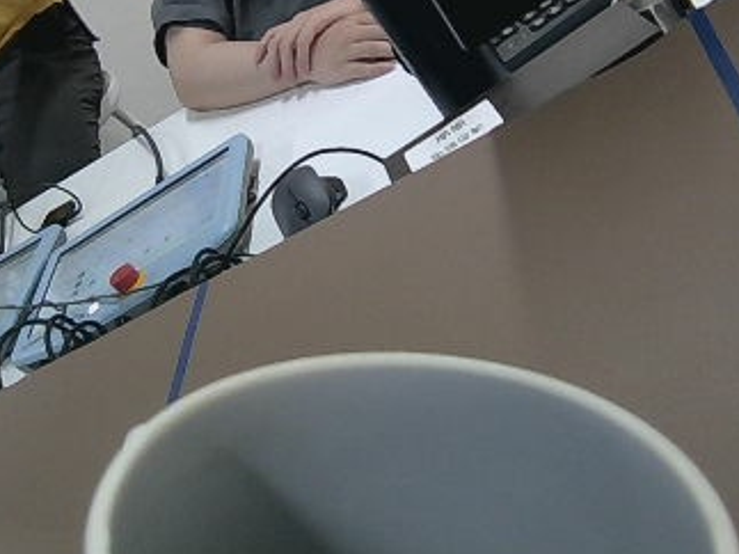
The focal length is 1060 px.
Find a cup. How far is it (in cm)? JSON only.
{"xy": [472, 513], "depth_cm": 17.1}
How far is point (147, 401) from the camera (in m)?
0.720
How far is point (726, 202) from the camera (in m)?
0.526
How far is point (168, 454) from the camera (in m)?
0.158
